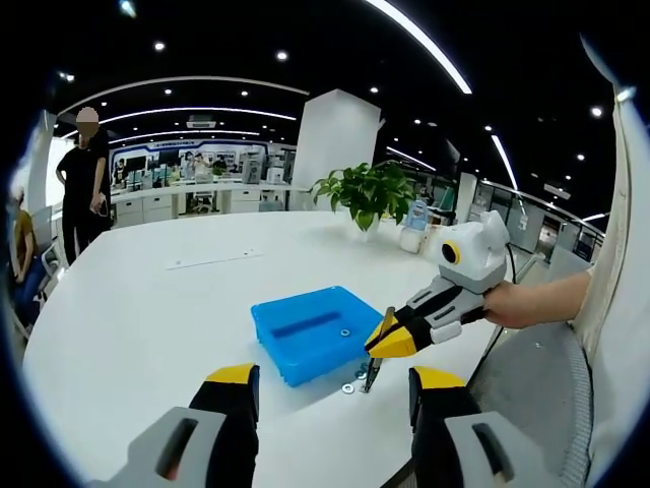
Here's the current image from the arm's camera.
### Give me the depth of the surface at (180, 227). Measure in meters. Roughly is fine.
0.71

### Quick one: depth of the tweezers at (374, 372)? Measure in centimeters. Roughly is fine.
22

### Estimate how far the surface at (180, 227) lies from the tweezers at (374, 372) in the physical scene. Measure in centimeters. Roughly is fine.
89

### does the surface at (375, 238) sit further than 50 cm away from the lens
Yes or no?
yes

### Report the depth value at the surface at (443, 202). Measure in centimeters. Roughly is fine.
189

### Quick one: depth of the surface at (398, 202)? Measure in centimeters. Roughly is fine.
73

